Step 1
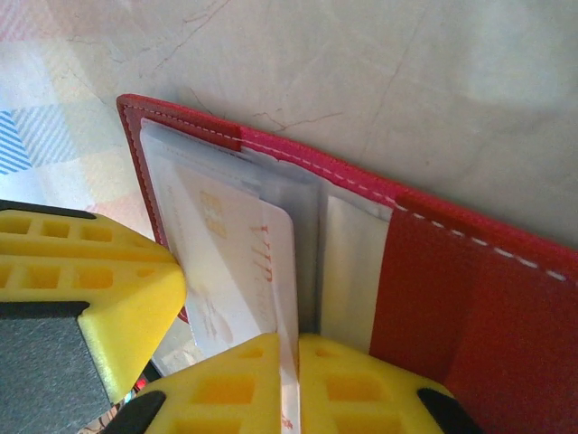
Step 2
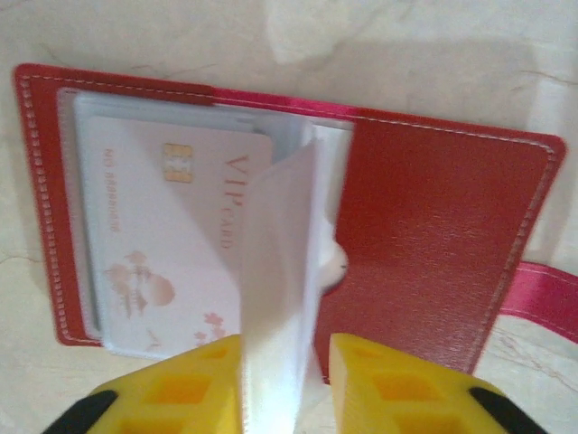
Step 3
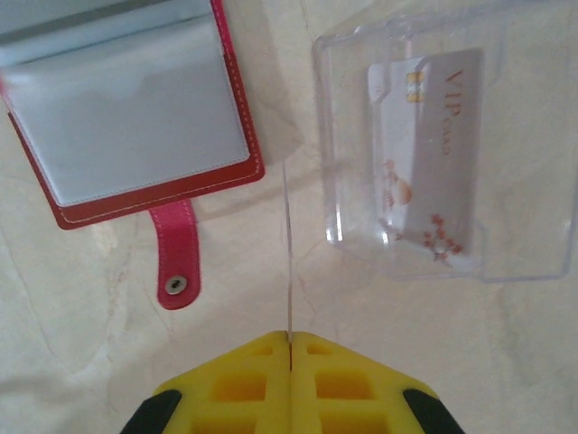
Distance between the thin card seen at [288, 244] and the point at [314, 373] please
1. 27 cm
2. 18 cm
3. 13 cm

3

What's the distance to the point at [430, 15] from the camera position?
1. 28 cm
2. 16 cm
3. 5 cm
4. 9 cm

2

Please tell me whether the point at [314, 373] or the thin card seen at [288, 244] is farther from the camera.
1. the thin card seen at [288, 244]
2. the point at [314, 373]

1

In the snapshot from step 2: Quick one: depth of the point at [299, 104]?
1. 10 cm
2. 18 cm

1

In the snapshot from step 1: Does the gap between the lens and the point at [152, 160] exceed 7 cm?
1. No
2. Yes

2

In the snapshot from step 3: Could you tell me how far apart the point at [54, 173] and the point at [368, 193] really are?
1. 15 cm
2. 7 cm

1

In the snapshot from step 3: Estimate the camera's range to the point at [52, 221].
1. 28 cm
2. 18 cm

2

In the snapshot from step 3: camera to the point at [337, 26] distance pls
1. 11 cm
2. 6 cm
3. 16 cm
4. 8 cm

3

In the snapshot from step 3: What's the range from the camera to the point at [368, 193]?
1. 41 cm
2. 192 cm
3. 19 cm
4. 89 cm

3

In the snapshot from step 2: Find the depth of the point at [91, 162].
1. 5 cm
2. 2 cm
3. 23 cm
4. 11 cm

4

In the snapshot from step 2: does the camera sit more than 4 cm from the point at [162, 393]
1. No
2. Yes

2

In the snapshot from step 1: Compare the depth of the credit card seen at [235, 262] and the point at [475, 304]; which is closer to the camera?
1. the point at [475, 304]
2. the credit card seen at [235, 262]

1

